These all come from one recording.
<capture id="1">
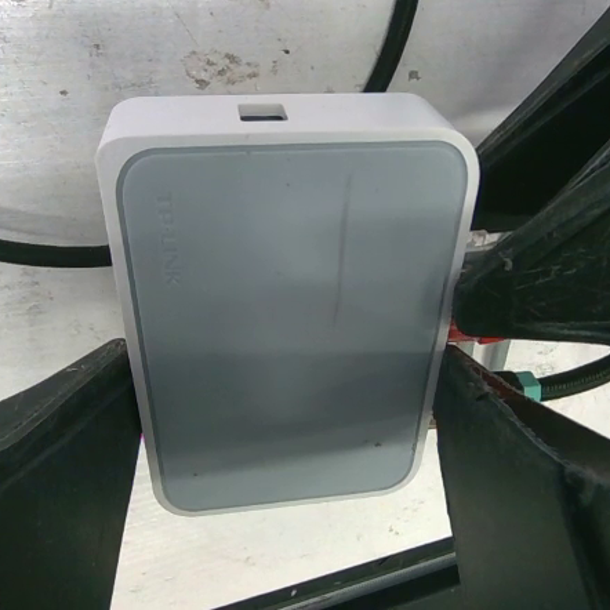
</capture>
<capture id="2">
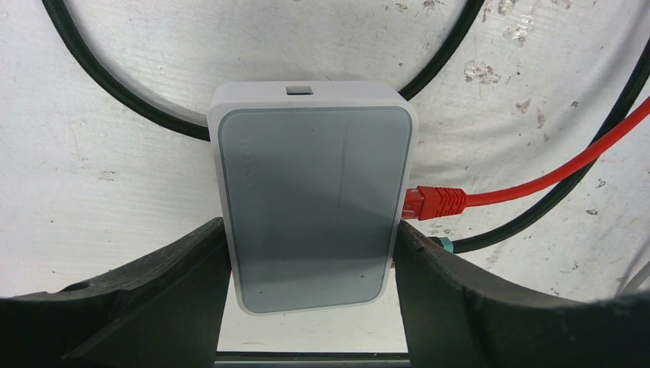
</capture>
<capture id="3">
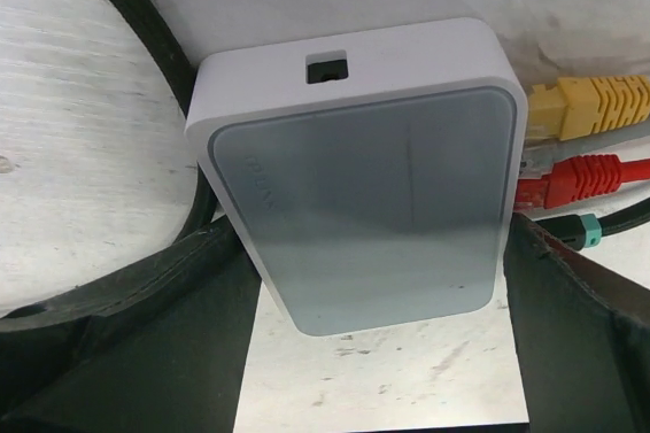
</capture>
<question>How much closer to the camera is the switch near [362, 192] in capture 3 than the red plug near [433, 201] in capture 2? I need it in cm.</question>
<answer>3.1 centimeters</answer>
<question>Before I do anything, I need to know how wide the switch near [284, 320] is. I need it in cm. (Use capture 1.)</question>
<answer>6.8 centimeters</answer>
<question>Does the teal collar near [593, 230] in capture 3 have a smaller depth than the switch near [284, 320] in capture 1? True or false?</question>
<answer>false</answer>
